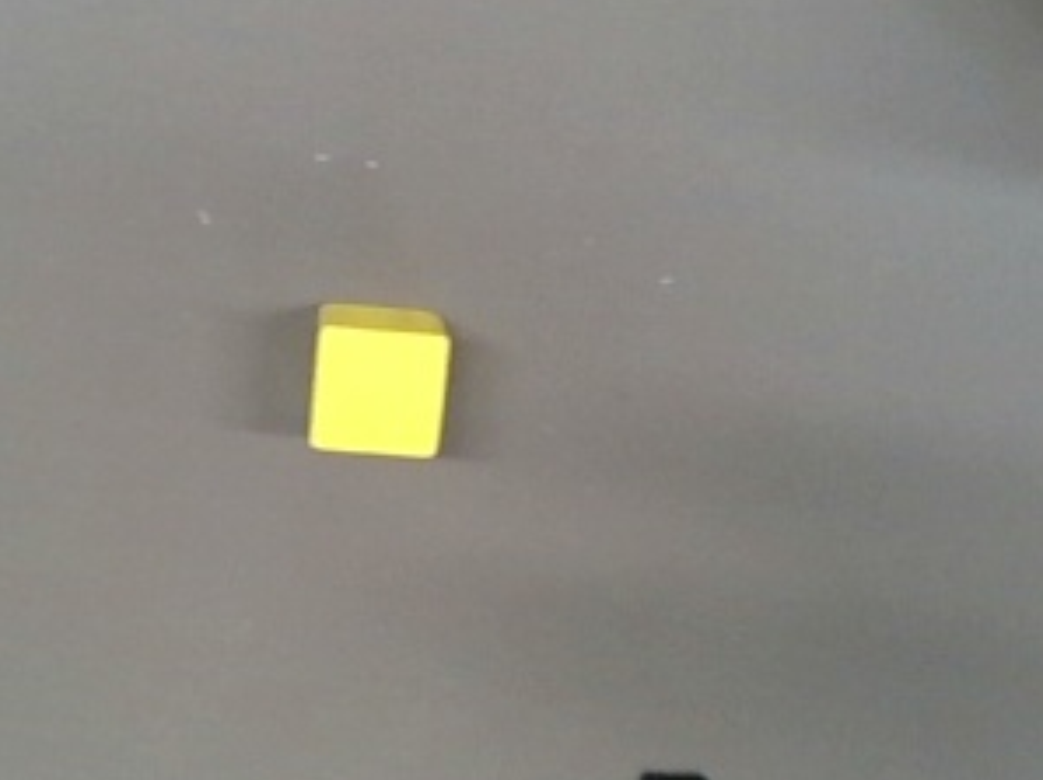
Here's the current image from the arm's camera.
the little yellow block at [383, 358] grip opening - 5.0cm.
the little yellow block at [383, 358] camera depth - 52.5cm.
